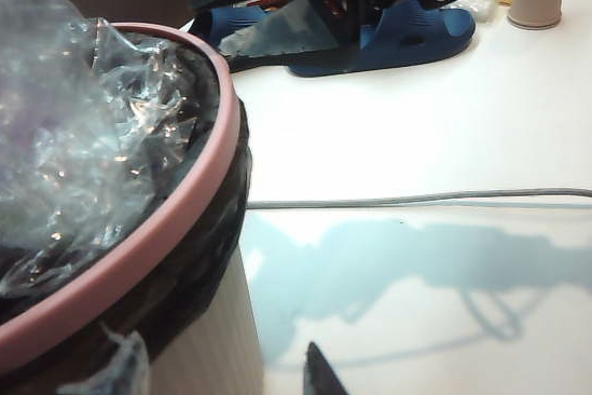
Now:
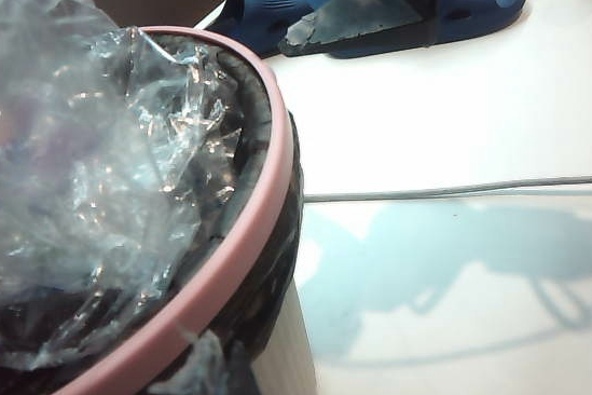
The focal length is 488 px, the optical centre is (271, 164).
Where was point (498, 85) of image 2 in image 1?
[446, 107]
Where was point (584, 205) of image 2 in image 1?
[519, 217]
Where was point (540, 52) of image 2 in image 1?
[486, 78]
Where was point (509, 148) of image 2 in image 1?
[453, 164]
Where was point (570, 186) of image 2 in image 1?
[507, 199]
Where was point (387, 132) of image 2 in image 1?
[342, 145]
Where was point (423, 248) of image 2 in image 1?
[369, 253]
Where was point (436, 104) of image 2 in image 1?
[389, 121]
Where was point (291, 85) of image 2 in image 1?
[254, 99]
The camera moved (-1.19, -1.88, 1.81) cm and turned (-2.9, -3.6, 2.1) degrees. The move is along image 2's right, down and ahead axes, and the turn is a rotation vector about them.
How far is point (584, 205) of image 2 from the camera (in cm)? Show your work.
In image 1: (519, 217)
Lens distortion: small
Without the rotation = (519, 217) rotated by (2.9, 3.6, -2.1) degrees = (559, 184)
Disparity in x = 559 − 584 = -25 px
Pixels from centre = 559 − 271 = 288 px
Depth = (focal length × move right − pixels from centre × move ahead) ÷ disparity = (488 × (-1.19) − 288 × 1.81) ÷ (-25) = (-580.72 − 521.28) ÷ (-25) = -1102 ÷ (-25) = 44.1 cm
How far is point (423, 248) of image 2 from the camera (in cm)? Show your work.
In image 1: (369, 253)
Lens distortion: small
Without the rotation = (369, 253) rotated by (2.9, 3.6, -2.1) degrees = (403, 225)
Disparity in y = 225 − 248 = -23 px
Pixels from centre = 225 − 164 = 61 px
Depth = (focal length × move down − pixels from centre × move ahead) ÷ disparity = (488 × (-1.88) − 61 × 1.81) ÷ (-23) = (-917.44 − 110.41) ÷ (-23) = -1027.85 ÷ (-23) = 44.7 cm
